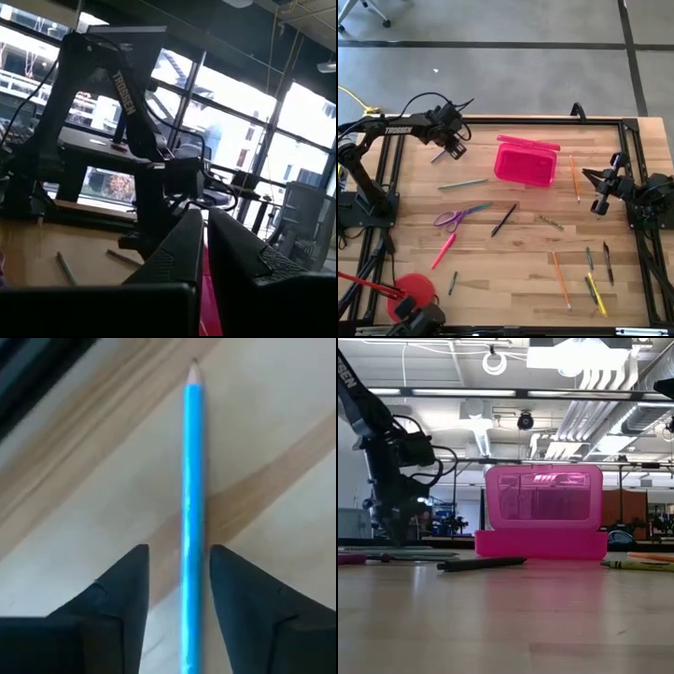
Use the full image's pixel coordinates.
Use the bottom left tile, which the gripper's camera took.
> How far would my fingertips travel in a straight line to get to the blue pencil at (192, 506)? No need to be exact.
Distance is 20 mm.
